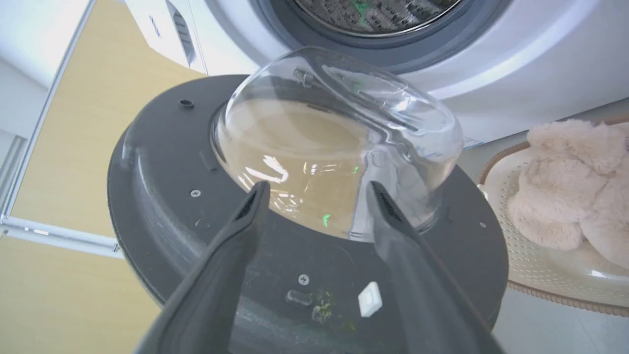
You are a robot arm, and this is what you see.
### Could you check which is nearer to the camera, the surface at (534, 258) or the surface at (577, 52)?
the surface at (577, 52)

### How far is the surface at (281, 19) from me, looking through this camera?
44.7 cm

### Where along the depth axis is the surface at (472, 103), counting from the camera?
46.3 cm

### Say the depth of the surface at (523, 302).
46.2 cm

